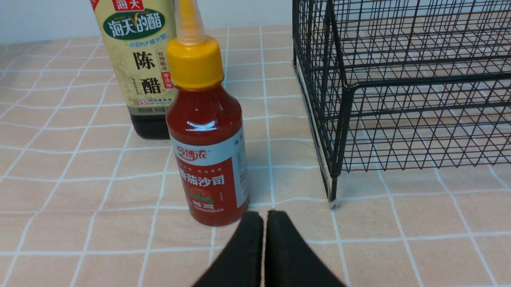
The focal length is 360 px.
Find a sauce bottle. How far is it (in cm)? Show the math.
Position in the image: (204, 120)
Endpoints: (166, 116), (240, 108)
Size in the image = sqrt((240 - 166)^2 + (116 - 108)^2) = 74 px
True size ≈ 4.8 cm
Distance = focal length * true size / size in the image = 360 * 4.8 / 74 = 23.4 cm
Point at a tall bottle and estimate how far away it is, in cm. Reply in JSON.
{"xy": [135, 21], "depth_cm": 27.8}
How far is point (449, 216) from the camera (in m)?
0.28
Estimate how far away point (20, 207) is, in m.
0.30
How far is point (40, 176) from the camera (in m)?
0.33
